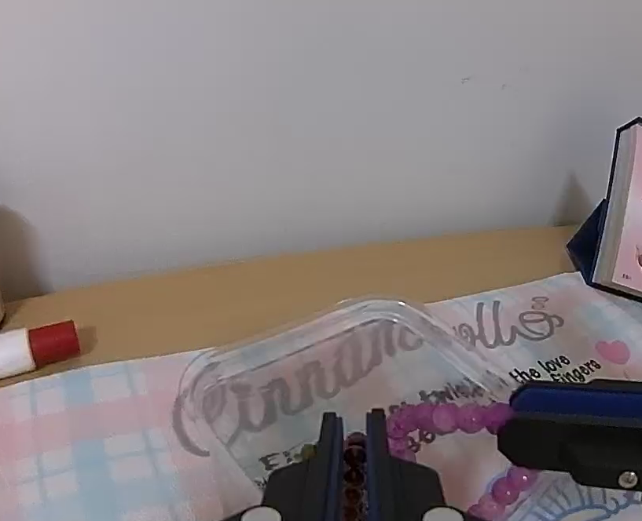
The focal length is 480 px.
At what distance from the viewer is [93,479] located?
16.8 centimetres

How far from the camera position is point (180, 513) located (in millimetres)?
163

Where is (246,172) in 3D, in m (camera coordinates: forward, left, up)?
(0.317, 0.050, 0.059)

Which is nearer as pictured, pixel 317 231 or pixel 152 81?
pixel 152 81

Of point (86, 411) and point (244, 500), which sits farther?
point (86, 411)

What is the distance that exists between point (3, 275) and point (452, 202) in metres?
0.365

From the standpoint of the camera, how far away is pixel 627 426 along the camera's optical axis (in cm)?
9.9

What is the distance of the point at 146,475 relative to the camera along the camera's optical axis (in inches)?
6.92

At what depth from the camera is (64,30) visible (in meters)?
0.214

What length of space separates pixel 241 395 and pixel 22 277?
0.171 meters

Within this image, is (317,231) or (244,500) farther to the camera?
(317,231)

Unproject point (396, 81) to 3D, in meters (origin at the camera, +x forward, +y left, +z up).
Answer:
(0.333, -0.053, 0.131)

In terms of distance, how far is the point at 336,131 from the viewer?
333 millimetres

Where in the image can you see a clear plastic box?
[289, 359]

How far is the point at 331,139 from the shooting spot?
334 millimetres

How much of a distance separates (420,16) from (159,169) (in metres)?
0.208

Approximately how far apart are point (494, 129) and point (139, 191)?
30.0 cm

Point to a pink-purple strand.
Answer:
(446, 418)

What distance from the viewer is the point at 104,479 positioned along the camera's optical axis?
169 mm

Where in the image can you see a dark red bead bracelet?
(354, 485)
